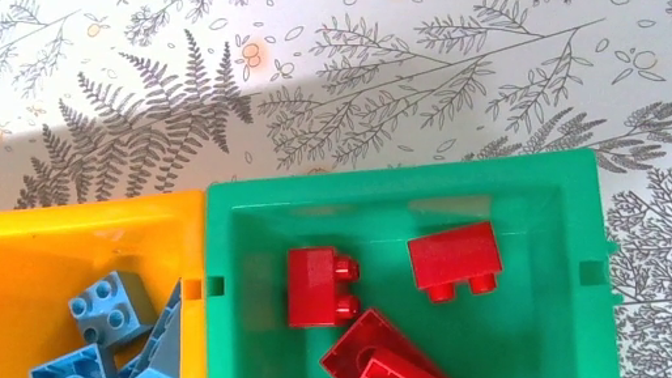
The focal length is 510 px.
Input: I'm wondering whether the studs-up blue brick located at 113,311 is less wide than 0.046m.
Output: yes
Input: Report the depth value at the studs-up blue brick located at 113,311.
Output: 241mm
